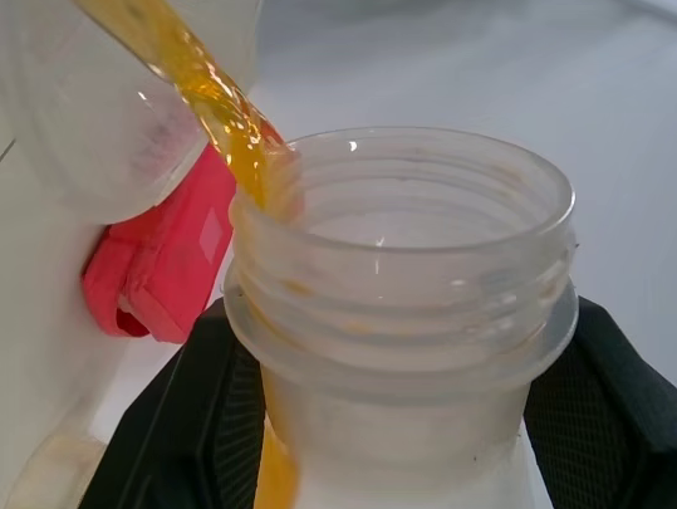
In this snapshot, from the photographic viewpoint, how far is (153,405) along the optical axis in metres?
0.063

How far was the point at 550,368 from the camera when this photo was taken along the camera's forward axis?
0.074m

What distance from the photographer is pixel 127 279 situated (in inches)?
17.22

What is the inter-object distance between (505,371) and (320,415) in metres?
0.027

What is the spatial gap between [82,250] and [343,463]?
16.24 inches

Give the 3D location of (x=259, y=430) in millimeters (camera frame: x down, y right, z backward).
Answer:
(27, -12, -76)

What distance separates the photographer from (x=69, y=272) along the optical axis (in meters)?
0.415

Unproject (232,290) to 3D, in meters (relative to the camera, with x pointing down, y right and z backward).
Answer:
(0.005, -0.016, -0.074)

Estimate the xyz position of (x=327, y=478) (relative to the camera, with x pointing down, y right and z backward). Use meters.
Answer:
(0.037, -0.002, -0.082)

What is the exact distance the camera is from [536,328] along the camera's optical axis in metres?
0.070

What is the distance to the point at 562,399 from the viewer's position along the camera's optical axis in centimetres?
7.1

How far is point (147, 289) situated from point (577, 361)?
0.432 metres

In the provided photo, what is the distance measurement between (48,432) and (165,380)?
1.711 feet

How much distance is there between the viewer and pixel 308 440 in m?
0.077

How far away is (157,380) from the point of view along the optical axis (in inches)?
2.60

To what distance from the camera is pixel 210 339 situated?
71mm
